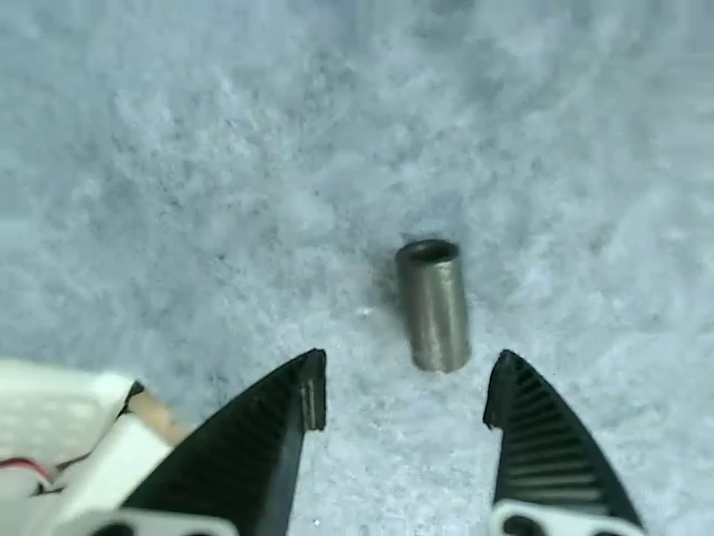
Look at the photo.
Prompt: The grey sleeve located at (x=434, y=303) — real length?
(1) 37 millimeters
(2) 79 millimeters
(3) 357 millimeters
(4) 169 millimeters
Response: 1

Prompt: Estimate the distance from the camera to the grey sleeve located at (x=434, y=303).
(1) 135 millimeters
(2) 463 millimeters
(3) 857 millimeters
(4) 250 millimeters
Response: 1

Prompt: What's the actual width across the grey sleeve located at (x=434, y=303)?
Response: 18 millimeters.

